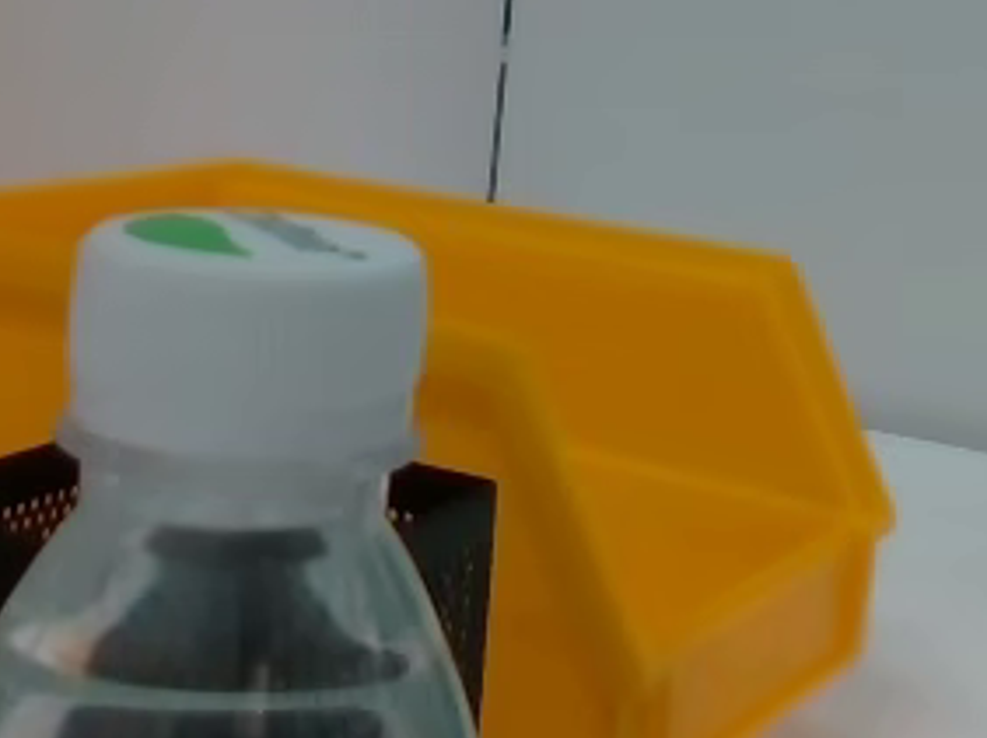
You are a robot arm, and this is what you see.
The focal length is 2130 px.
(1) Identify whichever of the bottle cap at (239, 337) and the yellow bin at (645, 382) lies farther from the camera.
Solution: The yellow bin
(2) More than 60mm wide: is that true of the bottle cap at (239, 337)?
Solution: No
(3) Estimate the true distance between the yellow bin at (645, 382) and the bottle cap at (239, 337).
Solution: 369mm
